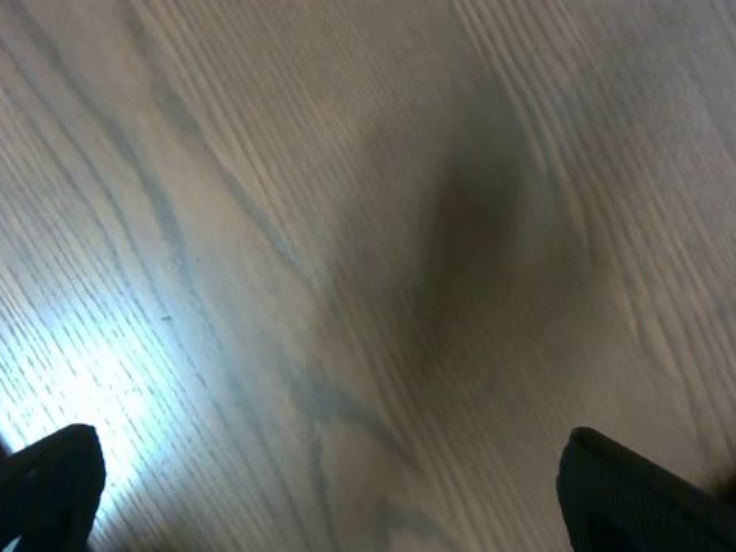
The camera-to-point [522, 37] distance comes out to 35.7 cm.
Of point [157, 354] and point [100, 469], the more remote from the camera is point [157, 354].
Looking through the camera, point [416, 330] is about 32.9 cm away.
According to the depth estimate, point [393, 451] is 32.2 cm from the camera.
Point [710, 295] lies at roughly 38.4 cm from the camera.
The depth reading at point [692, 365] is 37.8 cm.
